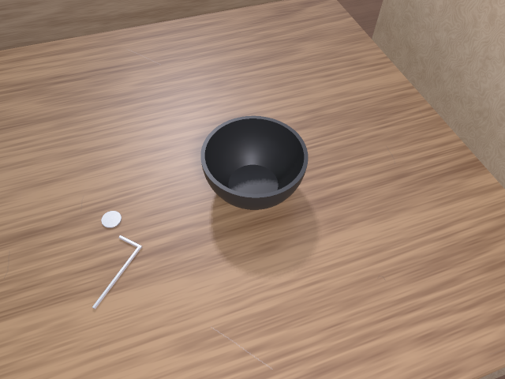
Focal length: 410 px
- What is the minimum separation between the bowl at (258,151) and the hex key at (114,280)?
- Around 3.3 in
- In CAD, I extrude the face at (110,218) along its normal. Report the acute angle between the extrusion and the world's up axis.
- Around 0°
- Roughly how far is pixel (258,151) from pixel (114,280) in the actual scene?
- Around 7.4 in
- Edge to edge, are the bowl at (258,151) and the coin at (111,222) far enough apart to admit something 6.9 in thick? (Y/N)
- N
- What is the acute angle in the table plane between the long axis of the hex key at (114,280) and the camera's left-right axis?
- Around 63°
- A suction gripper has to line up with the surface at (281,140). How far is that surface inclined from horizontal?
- Around 74°
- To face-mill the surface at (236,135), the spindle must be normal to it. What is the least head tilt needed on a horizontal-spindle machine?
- Around 15°
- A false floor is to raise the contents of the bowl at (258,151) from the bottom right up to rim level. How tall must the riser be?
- Around 1.9 in
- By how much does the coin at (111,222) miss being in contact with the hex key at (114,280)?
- Around 0.5 in
